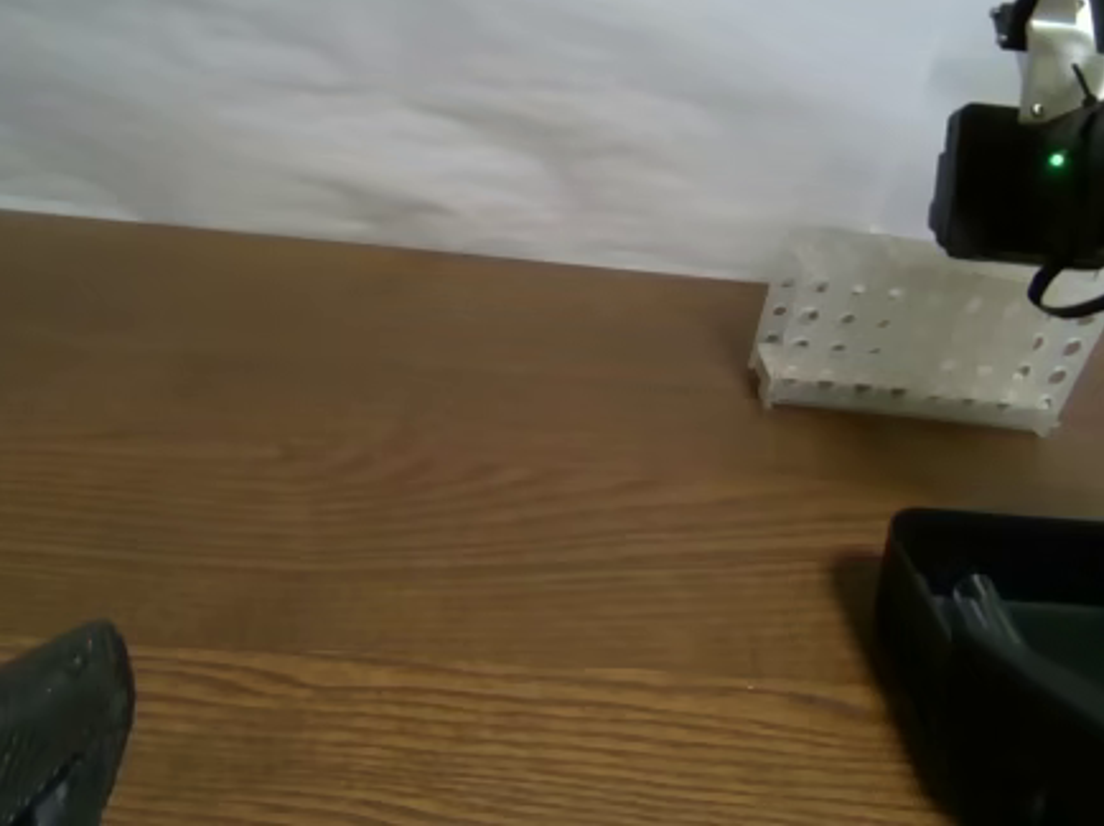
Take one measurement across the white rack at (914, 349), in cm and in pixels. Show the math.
True size ≈ 18.6 cm
Edge pixels: (761, 314), (1093, 348)
Apparent size = √((1093 - 761)² + (348 - 314)²) = 334 px
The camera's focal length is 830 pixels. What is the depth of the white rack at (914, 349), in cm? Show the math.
Depth = focal length × true size / apparent size = 830 × 18.6 / 334 = 46.2 cm
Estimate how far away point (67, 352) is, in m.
0.459
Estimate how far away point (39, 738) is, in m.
0.080
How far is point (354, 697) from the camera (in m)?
0.290
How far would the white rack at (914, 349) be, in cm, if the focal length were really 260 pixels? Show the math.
Depth = focal length × true size / apparent size = 260 × 18.6 / 334 = 14.5 cm
